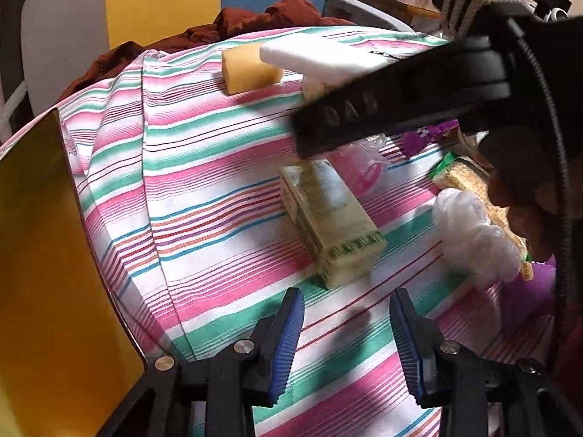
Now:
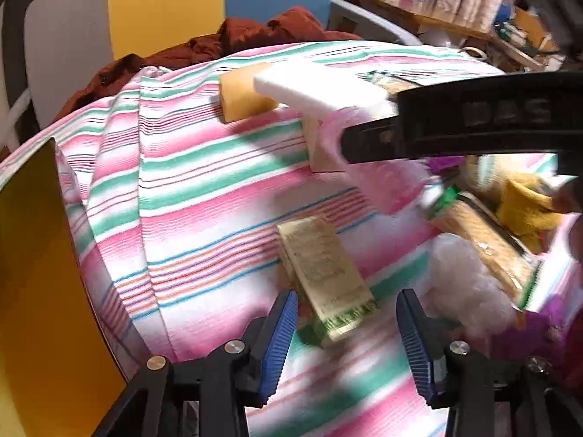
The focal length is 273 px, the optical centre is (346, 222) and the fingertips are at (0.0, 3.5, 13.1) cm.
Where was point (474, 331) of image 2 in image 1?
[484, 278]
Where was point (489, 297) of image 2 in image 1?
[497, 243]
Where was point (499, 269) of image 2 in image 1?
[502, 224]
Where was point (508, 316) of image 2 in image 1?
[517, 264]
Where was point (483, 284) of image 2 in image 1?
[490, 231]
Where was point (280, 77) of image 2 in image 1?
[286, 46]
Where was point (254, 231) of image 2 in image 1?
[258, 187]
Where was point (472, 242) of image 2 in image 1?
[474, 196]
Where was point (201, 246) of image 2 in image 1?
[205, 201]
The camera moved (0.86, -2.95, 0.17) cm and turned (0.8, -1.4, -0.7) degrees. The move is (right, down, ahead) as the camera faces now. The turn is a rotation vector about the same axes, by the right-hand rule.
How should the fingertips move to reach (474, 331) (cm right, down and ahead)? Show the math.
In image 1: (484, 278)
Lens distortion: too large to triangulate
Estimated depth ≈ 14.8 cm
Right of the camera ≈ 8.1 cm
Down from the camera ≈ 6.9 cm
From the fingertips = (right, down, depth) - fingertips = (8.1, 6.9, 14.8) - (0.0, 3.5, 13.1) = (8.1, 3.4, 1.7) cm
Is that point where the fingertips would close? no
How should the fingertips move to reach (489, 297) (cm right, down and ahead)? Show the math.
In image 1: (497, 243)
Lens distortion: too large to triangulate
Estimated depth ≈ 14.6 cm
Right of the camera ≈ 8.7 cm
Down from the camera ≈ 4.6 cm
From the fingertips = (right, down, depth) - fingertips = (8.7, 4.6, 14.6) - (0.0, 3.5, 13.1) = (8.7, 1.1, 1.5) cm
Is that point where the fingertips would close? no
